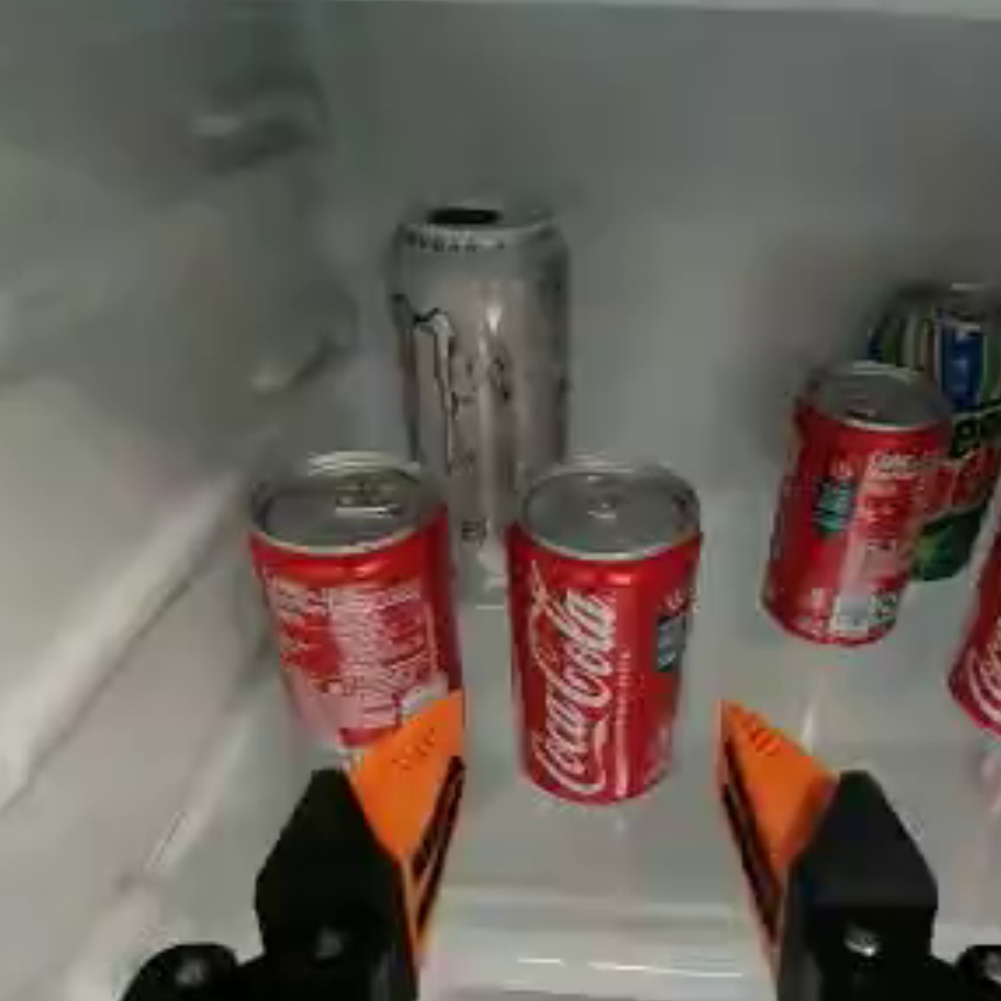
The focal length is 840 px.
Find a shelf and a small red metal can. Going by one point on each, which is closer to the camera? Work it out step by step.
Shelf: pixel (596, 859), depth: about 26.8 cm
Small red metal can: pixel (600, 645), depth: about 23.6 cm
Compare the depths: 23.6 < 26.8
Closer: small red metal can
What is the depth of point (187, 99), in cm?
24.9
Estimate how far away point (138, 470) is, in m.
0.241
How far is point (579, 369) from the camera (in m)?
0.392
